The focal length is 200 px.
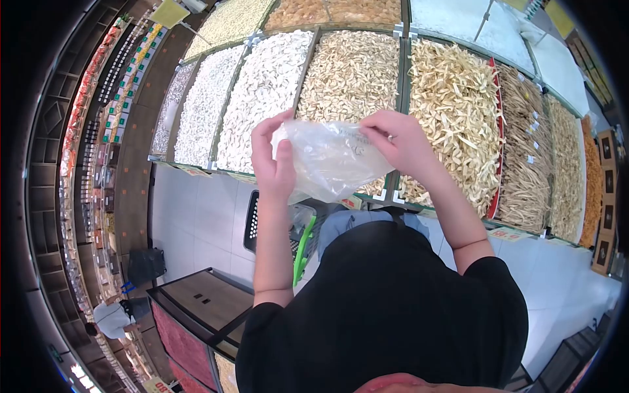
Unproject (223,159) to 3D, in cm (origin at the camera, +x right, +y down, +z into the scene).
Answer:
(-44.0, -19.9, 79.5)

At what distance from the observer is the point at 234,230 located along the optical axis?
70.87 inches

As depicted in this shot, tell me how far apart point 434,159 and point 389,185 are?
0.430 meters

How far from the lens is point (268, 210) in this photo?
32.7 centimetres

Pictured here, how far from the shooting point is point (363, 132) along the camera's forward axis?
0.290 meters

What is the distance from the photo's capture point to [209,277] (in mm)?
1436

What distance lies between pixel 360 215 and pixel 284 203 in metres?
0.427

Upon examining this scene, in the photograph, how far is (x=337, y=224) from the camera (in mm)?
725

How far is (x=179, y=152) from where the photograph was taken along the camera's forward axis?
904mm

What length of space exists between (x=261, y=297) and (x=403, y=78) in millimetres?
880

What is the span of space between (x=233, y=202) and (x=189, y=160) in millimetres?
926

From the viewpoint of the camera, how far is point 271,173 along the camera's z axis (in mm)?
282

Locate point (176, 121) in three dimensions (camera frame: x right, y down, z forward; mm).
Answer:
(-871, -491, 879)

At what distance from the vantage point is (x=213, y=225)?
182.2cm

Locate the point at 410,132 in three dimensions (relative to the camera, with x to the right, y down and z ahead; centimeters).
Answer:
(11.9, -10.0, 24.9)

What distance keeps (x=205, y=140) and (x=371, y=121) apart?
90.3 centimetres

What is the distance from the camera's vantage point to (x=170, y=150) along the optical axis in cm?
88.8
